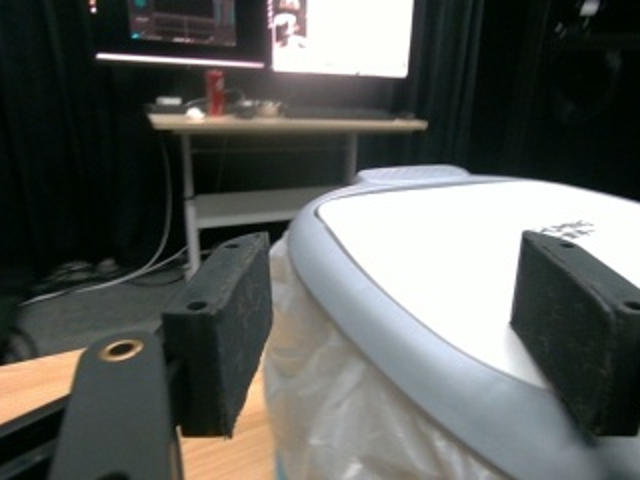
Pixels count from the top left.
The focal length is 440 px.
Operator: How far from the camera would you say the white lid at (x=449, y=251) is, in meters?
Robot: 0.16
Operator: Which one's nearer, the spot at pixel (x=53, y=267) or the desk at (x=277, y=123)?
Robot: desk at (x=277, y=123)
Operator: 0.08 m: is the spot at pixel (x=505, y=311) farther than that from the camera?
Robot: yes
